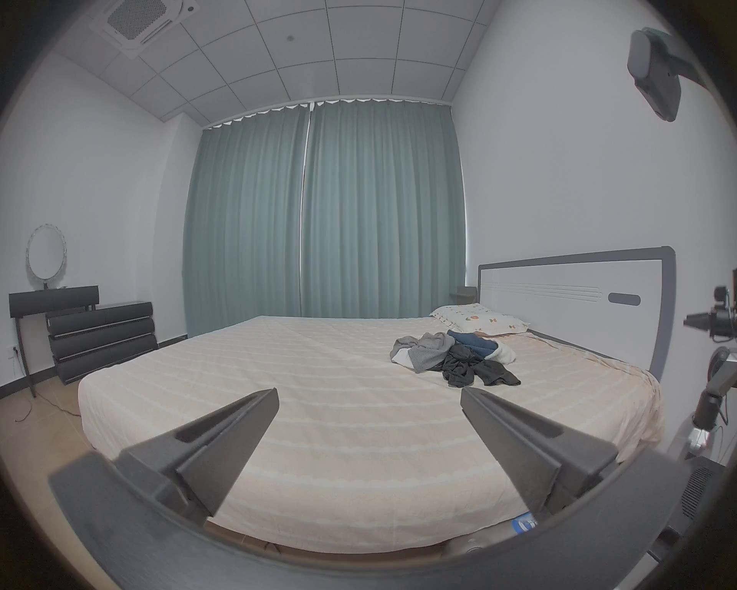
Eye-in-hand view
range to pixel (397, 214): 6.2 ft
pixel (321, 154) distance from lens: 6.0 ft
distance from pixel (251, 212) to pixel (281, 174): 1.7 ft
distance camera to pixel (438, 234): 6.3 ft
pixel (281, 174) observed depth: 6.1 ft
